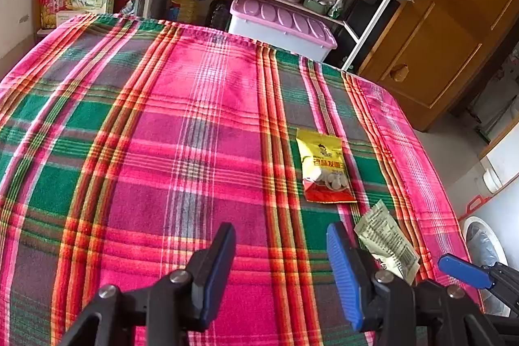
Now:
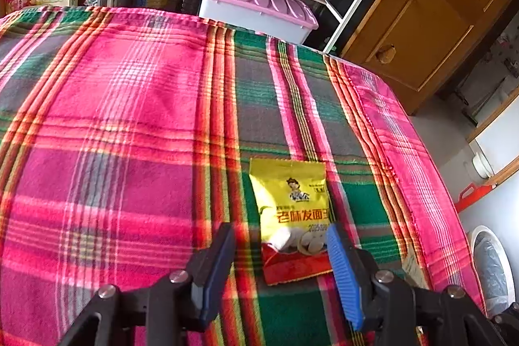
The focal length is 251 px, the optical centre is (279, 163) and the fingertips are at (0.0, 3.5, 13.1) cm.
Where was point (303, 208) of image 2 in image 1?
[328, 159]
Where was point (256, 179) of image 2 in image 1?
[300, 141]
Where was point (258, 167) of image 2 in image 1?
[301, 134]
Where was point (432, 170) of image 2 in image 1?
[424, 160]
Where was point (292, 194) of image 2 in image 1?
[321, 151]
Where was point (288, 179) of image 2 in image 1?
[319, 144]
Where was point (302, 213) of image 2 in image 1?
[328, 162]
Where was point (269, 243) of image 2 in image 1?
[308, 177]
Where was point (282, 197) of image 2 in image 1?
[316, 152]
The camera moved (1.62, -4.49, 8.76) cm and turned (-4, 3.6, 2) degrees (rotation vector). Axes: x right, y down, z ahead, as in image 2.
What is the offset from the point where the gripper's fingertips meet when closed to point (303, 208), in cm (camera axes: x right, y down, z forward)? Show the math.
Same point in image 1: (328, 159)
Lens distortion: small
With the camera's turn undone = (328, 159) rotated by (4, -3.6, -2) degrees = (311, 140)
Shift in y = 140 - 208 = -68 px
Pixels from centre = 140 - 163 = -23 px
Depth = (focal length × move down - pixels from centre × move ahead) / shift = (251 × (-4.49) - (-23) × 8.76) / (-68) = (-1126.99 - (-201.48)) / (-68) = -925.51 / (-68) = 13.6 cm
Right of the camera = (x - centre x) × depth / focal length = (303 - 279) × 13.6 / 251 = 1.3 cm
Down from the camera = (y - centre y) × depth / focal length = (208 - 163) × 13.6 / 251 = 2.4 cm
From the fingertips = (right, down, depth) - fingertips = (1.3, 2.4, 13.6) - (0.0, 3.5, 13.1) = (1.3, -1.1, 0.5) cm
Would the fingertips close on that exact spot? maybe
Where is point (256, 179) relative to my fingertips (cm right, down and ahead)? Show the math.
Same point in image 1: (300, 141)
Lens distortion: small
With the camera's turn undone = (300, 141) rotated by (4, -3.6, -2) degrees = (283, 123)
Shift in y = 123 - 179 = -56 px
Pixels from centre = 123 - 163 = -40 px
Depth = (focal length × move down - pixels from centre × move ahead) / shift = (251 × (-4.49) - (-40) × 8.76) / (-56) = (-1126.99 - (-350.4)) / (-56) = -776.59 / (-56) = 13.9 cm
Right of the camera = (x - centre x) × depth / focal length = (256 - 279) × 13.9 / 251 = -1.3 cm
Down from the camera = (y - centre y) × depth / focal length = (179 - 163) × 13.9 / 251 = 0.9 cm
From the fingertips = (right, down, depth) - fingertips = (-1.3, 0.9, 13.9) - (0.0, 3.5, 13.1) = (-1.3, -2.6, 0.8) cm
Would the fingertips close on that exact spot? no
